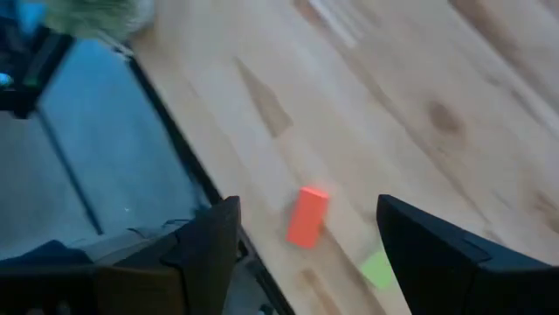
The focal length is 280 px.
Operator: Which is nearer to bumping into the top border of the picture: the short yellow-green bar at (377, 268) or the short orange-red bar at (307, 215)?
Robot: The short orange-red bar.
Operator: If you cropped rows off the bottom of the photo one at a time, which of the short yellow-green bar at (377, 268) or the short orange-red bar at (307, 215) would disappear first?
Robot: The short yellow-green bar.
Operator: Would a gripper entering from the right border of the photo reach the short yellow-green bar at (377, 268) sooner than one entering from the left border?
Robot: Yes.
